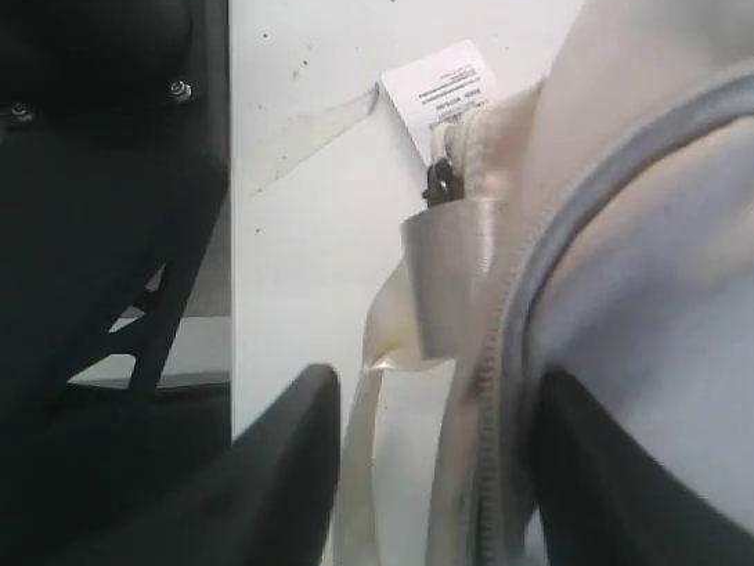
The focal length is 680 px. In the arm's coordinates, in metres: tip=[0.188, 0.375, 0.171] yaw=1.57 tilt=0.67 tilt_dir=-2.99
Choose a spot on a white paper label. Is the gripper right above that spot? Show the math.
White paper label: at (440, 92)
Where the gripper would land: (477, 441)
Error right in the picture ≈ -0.016 m
Error up in the picture ≈ 0.153 m
Picture right, in the arm's axes = (cos(yaw), sin(yaw)) = (cos(1.57), sin(1.57)) = (0.001, 1.000)
Picture up, in the arm's axes = (-sin(yaw), cos(yaw)) = (-1.000, 0.001)
Move = error right × picture right + error up × picture up = -0.016 × (0.001, 1.000) + 0.153 × (-1.000, 0.001) = (-0.153, -0.016) m
New position = tip + move = (0.188, 0.375) + (-0.153, -0.016) = (0.035, 0.359) m
Distance to move = √((-0.153)² + (-0.016)²) = 0.154 m
Lined up (within 0.02 m)? 0.154 ≥ 0.02, so no
